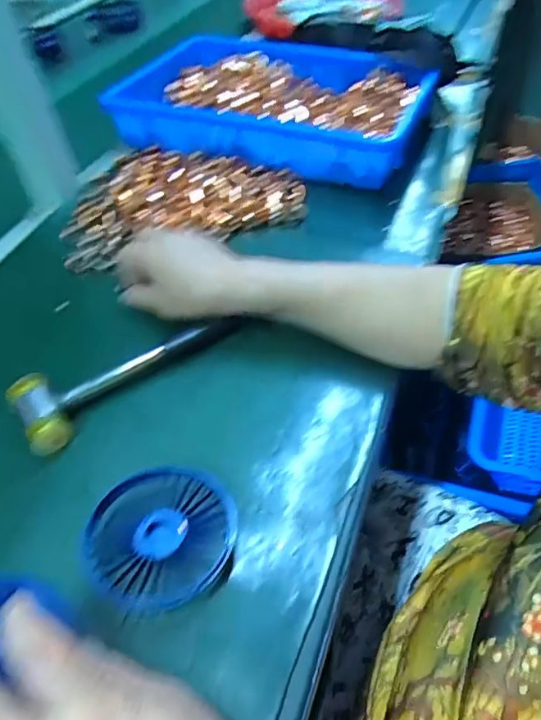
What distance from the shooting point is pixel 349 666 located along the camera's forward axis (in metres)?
0.457

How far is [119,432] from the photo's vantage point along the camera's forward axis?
37.3 cm

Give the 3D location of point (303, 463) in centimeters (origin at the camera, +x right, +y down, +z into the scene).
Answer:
(2.3, 7.1, 34.4)

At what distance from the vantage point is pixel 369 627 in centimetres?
47.0

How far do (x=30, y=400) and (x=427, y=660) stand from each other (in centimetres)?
32.4

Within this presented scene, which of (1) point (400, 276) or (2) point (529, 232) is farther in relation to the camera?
(2) point (529, 232)

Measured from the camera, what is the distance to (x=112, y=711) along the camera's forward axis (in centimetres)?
21.0

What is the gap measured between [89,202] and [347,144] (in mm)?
275

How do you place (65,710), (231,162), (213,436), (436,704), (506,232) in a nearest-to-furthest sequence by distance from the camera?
(65,710)
(436,704)
(213,436)
(231,162)
(506,232)

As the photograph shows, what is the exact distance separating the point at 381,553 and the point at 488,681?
32.7 cm

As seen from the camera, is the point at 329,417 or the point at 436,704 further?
the point at 329,417

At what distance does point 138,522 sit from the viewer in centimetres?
31.4

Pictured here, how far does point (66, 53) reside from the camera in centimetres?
82.7

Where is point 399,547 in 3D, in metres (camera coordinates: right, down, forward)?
(0.141, 0.205, 0.534)

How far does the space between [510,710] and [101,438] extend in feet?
0.971

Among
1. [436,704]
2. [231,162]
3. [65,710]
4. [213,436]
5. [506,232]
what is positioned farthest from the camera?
[506,232]

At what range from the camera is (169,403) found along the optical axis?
15.06 inches

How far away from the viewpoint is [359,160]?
539 mm

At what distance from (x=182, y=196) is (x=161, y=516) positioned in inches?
13.43

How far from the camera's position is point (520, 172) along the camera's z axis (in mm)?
1435

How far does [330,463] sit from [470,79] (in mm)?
723

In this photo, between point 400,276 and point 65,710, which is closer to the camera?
point 65,710

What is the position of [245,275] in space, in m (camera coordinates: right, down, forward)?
(-0.019, -0.065, 0.397)
